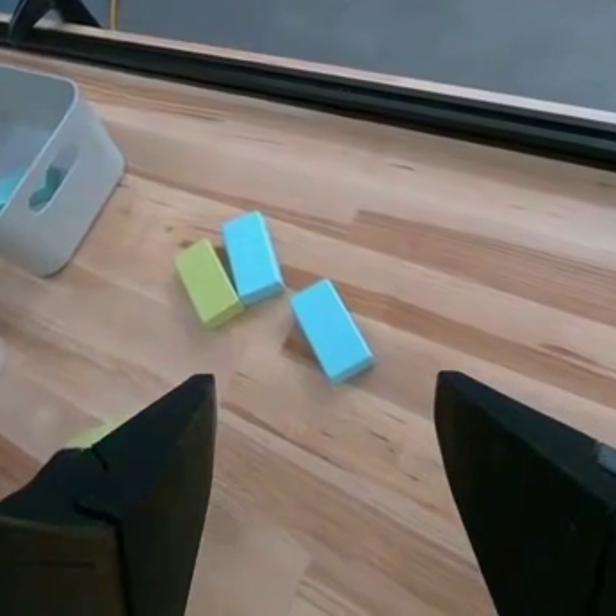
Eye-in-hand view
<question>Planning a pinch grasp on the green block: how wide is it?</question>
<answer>Approximately 30 millimetres.</answer>
